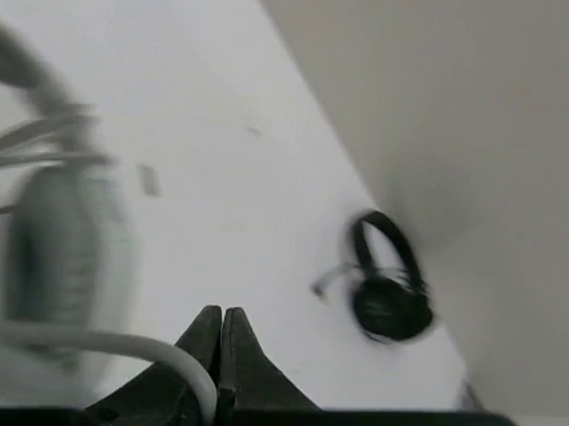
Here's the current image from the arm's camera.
Give the depth of the blurred oval earcup at (64,241) relative to the camera.
=> roughly 0.263 m
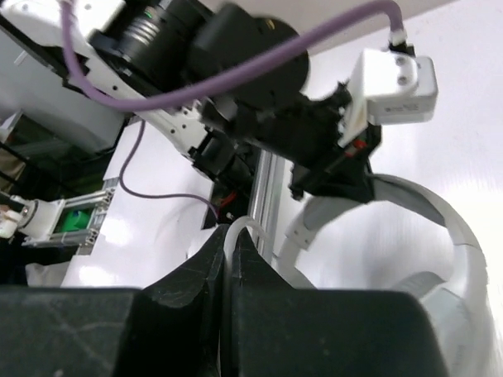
Give the depth of the headphones at (437,221) relative to the camera.
=> roughly 0.271 m
